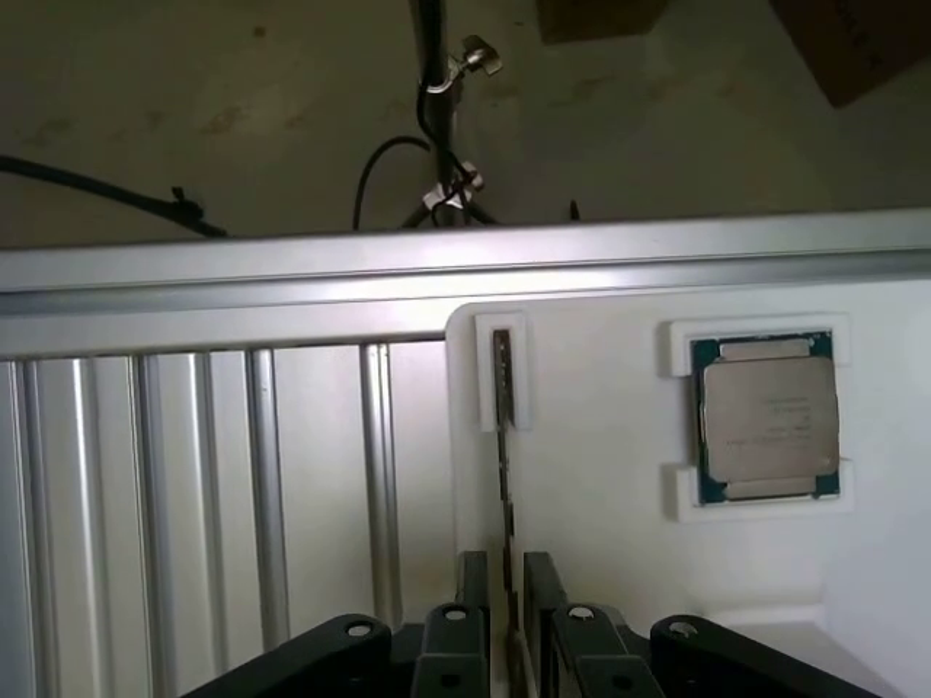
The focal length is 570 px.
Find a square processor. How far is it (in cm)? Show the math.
Position in the image: (764, 388)
Opposite edges: (762, 337), (771, 498)
Span in pixels = √((771 - 762)² + (498 - 337)²) = 161 px
Actual span ≈ 5.2 cm
Distance = focal length · actual span / span in pixels = 570 · 5.2 / 161 = 18.4 cm
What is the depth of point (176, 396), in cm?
19.7
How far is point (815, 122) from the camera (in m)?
1.055
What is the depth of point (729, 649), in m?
0.091
